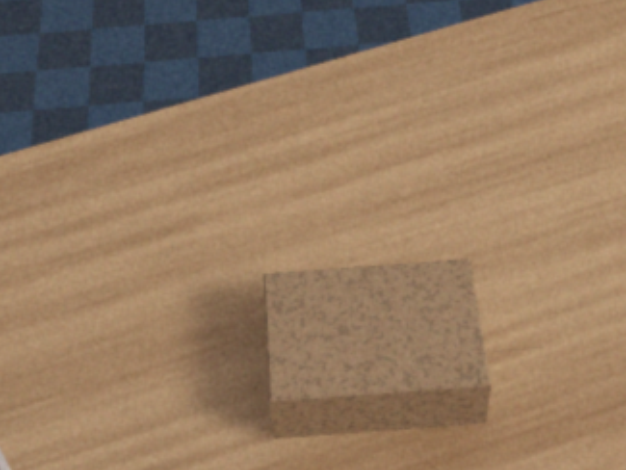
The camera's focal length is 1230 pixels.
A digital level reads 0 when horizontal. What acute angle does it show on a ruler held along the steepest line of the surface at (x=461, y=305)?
0°.
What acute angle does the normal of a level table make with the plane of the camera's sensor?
53°.
